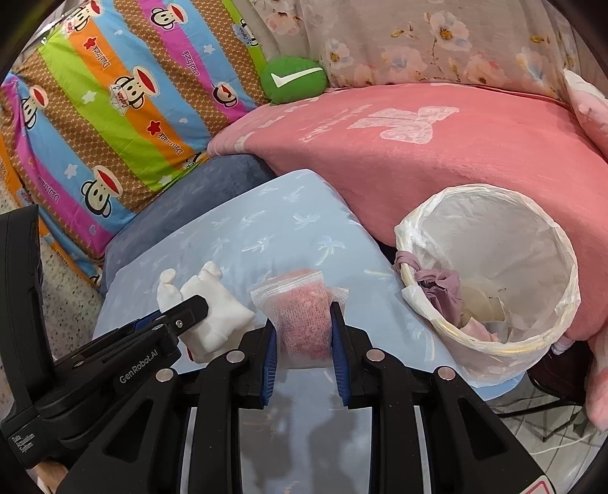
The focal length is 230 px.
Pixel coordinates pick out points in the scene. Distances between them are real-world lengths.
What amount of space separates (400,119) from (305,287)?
20.79 inches

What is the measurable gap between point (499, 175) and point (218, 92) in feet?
3.835

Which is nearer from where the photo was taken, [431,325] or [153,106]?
[431,325]

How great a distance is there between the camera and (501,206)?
10.16 inches

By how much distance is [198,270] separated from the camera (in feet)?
1.270

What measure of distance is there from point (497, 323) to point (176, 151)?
4.085 feet

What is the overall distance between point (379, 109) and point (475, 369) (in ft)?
2.144

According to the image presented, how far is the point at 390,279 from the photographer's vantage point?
0.247m

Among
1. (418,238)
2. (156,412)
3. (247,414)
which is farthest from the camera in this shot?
(418,238)

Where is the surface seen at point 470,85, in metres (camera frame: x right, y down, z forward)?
(0.643, -0.666, 0.561)

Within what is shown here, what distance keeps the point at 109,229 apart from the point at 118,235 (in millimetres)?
55

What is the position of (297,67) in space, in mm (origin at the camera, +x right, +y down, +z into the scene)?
(-44, -1010, 966)

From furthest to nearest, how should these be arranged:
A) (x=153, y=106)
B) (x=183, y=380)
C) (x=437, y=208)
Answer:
(x=153, y=106) > (x=437, y=208) > (x=183, y=380)

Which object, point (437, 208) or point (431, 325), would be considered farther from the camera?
point (437, 208)

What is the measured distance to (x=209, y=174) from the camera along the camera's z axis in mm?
824

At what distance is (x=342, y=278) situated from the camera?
27.4 cm

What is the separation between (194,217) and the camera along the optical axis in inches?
27.81

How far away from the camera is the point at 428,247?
30.4cm

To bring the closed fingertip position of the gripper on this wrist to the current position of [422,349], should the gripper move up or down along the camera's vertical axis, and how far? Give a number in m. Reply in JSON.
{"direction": "down", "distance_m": 0.049}

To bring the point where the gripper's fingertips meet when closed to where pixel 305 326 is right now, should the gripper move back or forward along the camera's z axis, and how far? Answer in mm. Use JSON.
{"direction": "back", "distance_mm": 19}

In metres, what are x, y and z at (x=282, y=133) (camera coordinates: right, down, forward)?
(-0.071, -0.372, 0.646)

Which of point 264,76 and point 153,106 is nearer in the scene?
point 153,106

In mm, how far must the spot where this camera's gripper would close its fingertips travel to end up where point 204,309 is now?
84

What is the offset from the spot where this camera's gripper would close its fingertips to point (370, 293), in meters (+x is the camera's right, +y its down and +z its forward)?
(0.068, 0.004, 0.114)

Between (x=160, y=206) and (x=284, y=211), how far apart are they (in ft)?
2.266

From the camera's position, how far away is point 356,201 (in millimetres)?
527

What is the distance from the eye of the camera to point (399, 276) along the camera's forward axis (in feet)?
0.838
